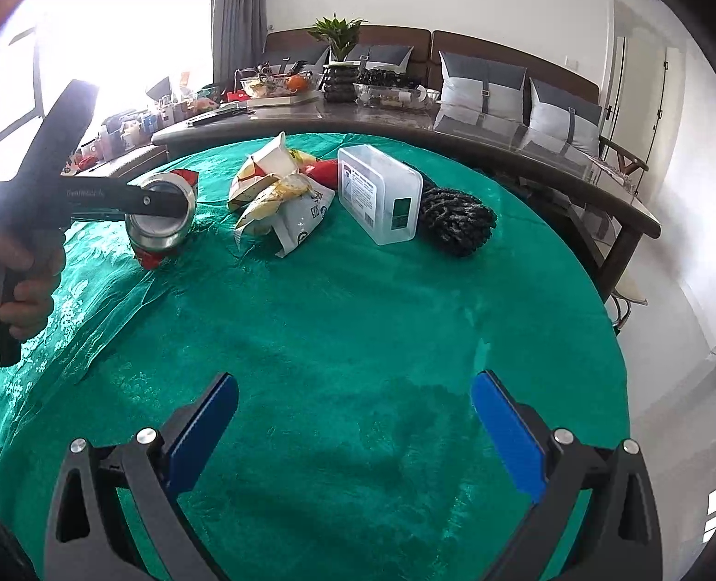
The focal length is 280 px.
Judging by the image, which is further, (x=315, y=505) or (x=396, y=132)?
(x=396, y=132)

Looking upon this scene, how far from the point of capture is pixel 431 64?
1415 mm

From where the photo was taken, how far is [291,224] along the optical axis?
0.196 metres

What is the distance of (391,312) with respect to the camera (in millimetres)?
167

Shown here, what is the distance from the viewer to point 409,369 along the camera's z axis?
5.47 inches

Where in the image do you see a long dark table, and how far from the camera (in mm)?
(447, 127), 478 mm

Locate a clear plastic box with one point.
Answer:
[382, 192]

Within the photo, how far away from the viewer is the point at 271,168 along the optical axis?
0.774ft

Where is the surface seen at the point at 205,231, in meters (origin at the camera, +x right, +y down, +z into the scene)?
(-0.134, -0.053, 0.221)

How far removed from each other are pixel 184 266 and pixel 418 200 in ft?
0.593

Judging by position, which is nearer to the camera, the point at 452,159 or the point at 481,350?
the point at 481,350

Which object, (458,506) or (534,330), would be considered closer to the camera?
(458,506)

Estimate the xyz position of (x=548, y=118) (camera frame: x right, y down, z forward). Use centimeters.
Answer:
(120.7, -110.0, 124.1)

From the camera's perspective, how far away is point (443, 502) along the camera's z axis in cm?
9.0

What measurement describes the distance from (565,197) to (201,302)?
104.7 cm

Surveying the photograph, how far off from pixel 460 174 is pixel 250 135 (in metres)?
0.426

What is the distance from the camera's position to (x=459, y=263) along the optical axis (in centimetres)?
20.7

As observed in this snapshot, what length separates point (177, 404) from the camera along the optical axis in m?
0.112

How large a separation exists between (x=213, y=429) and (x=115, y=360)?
0.348ft
